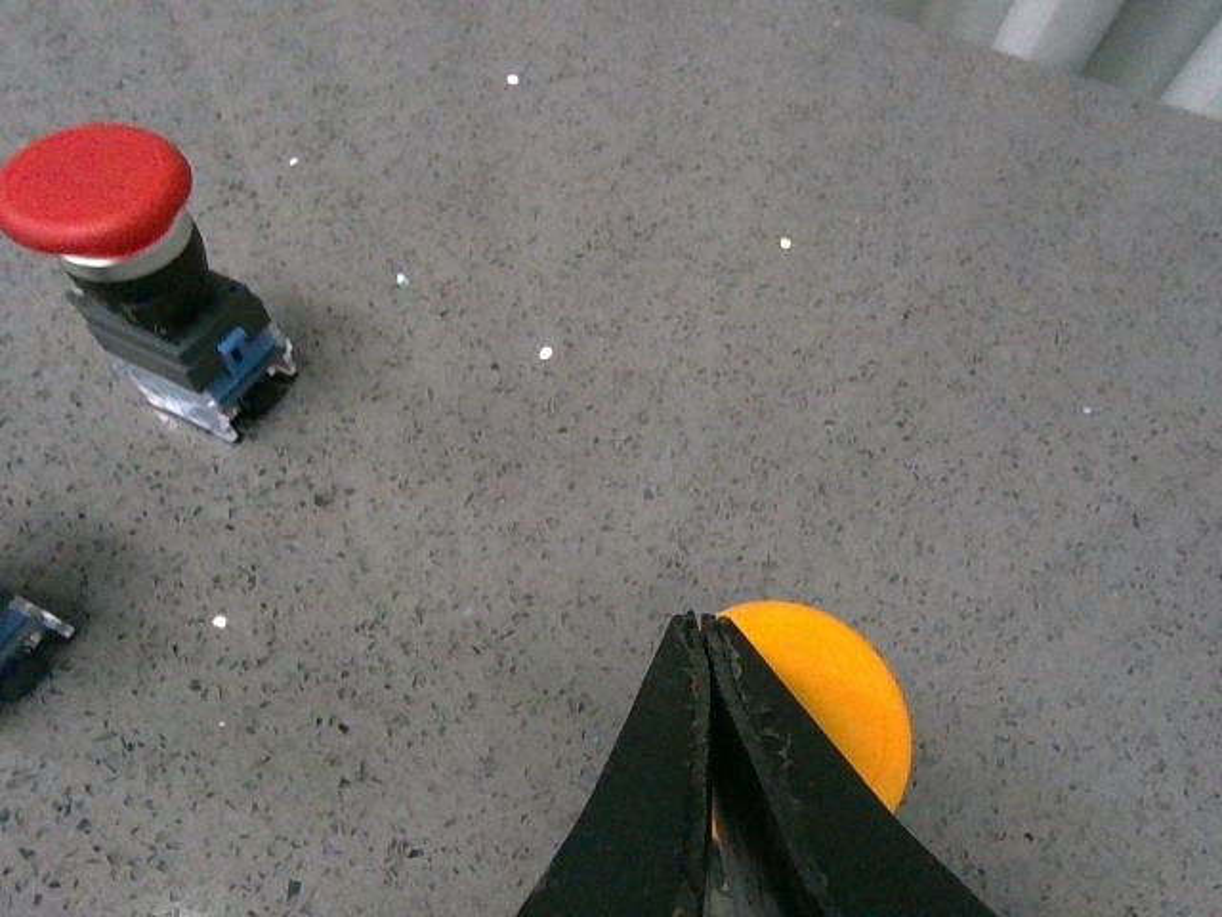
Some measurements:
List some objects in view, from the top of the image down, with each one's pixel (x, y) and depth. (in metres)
red push button: [96, 190], 0.155 m
black plastic part: [165, 302], 0.172 m
black plastic part: [189, 358], 0.182 m
orange round disc: [844, 684], 0.112 m

